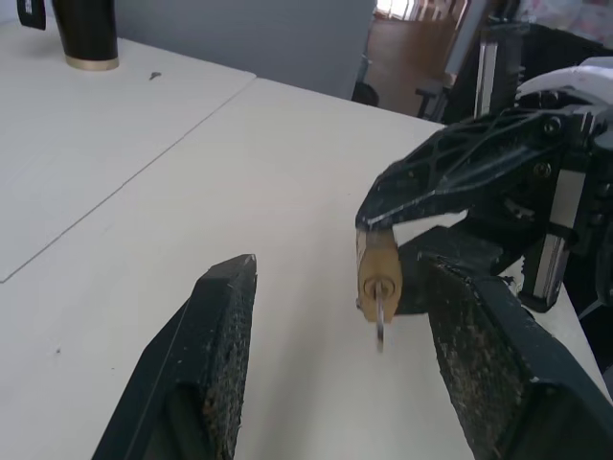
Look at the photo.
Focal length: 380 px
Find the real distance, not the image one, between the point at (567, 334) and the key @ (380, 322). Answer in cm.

It's about 26.2 cm.

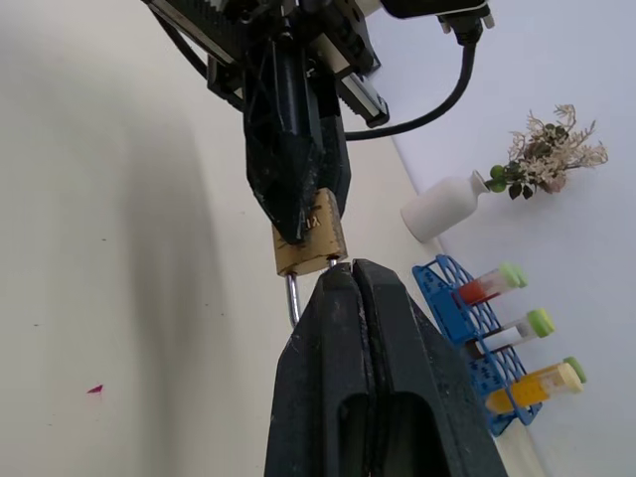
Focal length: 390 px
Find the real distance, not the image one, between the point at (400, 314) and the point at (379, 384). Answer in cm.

It's about 1.4 cm.

